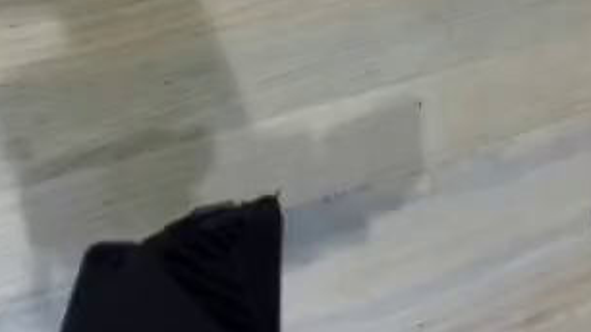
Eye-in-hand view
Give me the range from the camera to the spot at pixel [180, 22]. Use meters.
0.306 m
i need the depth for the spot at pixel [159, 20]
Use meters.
0.303 m
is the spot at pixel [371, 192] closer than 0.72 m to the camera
yes
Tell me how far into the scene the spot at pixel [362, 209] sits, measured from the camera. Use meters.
0.359 m
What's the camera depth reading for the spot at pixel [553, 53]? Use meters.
0.381 m
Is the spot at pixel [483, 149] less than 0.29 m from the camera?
no
